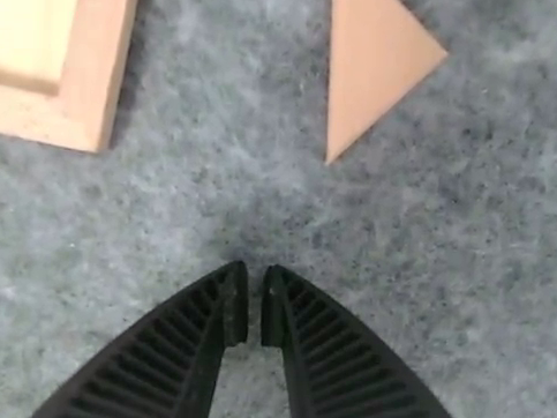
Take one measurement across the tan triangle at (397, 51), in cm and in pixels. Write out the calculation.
Real size ≈ 2.5 cm
Opposite edges: (330, 49), (447, 54)
Size in pixels = √((447 - 330)² + (54 - 49)²) = 117 px
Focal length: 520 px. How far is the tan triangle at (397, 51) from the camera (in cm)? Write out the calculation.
Distance = focal length · real size / size in pixels = 520 · 2.5 / 117 = 11.1 cm
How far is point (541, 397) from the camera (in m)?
0.14
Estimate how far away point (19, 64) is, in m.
0.11
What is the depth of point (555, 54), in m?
0.13
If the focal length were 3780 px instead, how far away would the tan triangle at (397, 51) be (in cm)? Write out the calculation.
Distance = focal length · real size / size in pixels = 3780 · 2.5 / 117 = 80.8 cm
